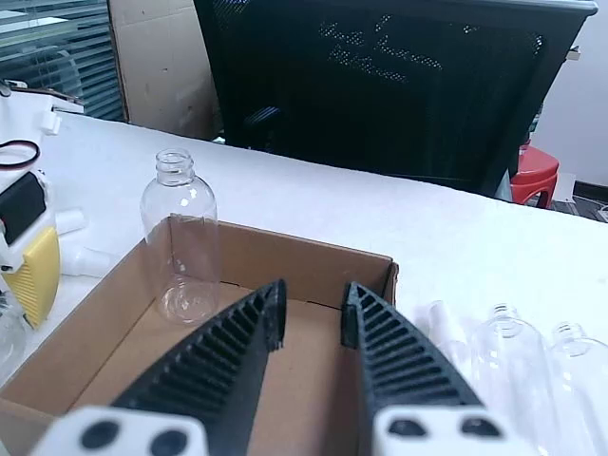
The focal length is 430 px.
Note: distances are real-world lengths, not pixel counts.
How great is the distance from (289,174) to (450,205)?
197 millimetres

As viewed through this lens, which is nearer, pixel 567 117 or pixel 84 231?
pixel 84 231

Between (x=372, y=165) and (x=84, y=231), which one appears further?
(x=372, y=165)

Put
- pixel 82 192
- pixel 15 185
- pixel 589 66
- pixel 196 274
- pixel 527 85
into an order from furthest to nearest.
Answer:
pixel 589 66, pixel 527 85, pixel 82 192, pixel 196 274, pixel 15 185

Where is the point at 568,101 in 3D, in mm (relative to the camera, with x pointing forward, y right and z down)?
(2035, 1211, -603)

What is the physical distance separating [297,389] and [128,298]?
128 mm

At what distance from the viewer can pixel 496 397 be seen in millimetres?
288

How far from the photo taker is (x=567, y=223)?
0.491 m

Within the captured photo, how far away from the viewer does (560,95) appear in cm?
203.0

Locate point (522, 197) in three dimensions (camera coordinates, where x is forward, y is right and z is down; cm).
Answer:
(146.3, 71.5, -10.7)

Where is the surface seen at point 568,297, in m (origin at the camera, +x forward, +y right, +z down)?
(0.382, 0.227, 0.062)

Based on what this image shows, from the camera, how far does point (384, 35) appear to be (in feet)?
1.919

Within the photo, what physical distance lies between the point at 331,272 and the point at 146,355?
0.138 metres

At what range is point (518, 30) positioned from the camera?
55.3 centimetres

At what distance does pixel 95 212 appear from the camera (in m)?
0.400

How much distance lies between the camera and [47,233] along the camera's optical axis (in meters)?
0.226

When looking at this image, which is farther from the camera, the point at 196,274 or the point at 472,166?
the point at 472,166

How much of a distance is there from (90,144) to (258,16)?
28.3 centimetres

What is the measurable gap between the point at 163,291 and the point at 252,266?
0.219 ft

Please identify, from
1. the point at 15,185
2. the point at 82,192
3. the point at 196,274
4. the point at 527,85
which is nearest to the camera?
the point at 15,185

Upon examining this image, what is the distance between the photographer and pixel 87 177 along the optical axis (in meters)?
0.450

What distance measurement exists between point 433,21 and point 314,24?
158 millimetres

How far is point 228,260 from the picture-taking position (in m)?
0.333
